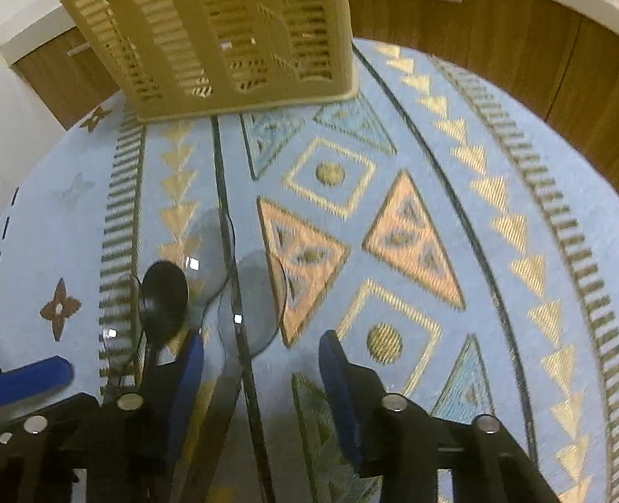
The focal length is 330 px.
1. Estimate the distance that separates point (117, 95) and point (366, 285). In centimetres, please.
31.3 cm
2. So how far away from us is point (13, 347) in this picture, in centimetres?
15.9 cm
3. distance from point (14, 272) to point (402, 174), in centimetres?
30.7 cm
4. Of point (117, 95) and point (14, 272), which is a longer way from the camera?
point (117, 95)
